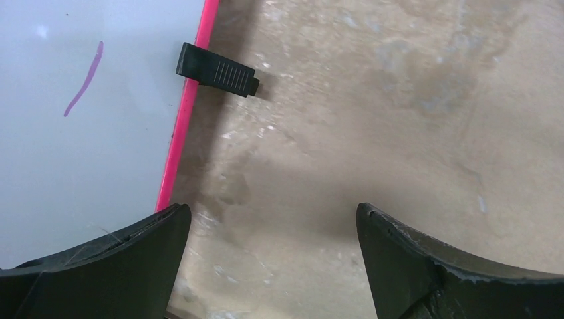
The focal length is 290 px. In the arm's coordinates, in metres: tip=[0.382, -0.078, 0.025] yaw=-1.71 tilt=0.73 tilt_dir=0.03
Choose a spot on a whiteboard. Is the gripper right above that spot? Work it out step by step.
Whiteboard: at (90, 84)
Going straight down, the gripper lands at: (274, 205)
Offset right in the image ≈ -0.104 m
Offset up in the image ≈ 0.065 m
Image right, in the arm's axes = (cos(yaw), sin(yaw)) = (cos(-1.71), sin(-1.71)) = (-0.139, -0.990)
Image up, in the arm's axes = (-sin(yaw), cos(yaw)) = (0.990, -0.139)
Move = offset right × image right + offset up × image up = -0.104 × (-0.139, -0.990) + 0.065 × (0.990, -0.139) = (0.079, 0.094) m
Goal = tip + move = (0.382, -0.078) + (0.079, 0.094) = (0.461, 0.016) m
Length of the move = √(0.079² + 0.094²) = 0.123 m
Lined up (within 0.02 m)? 0.123 ≥ 0.02, so no
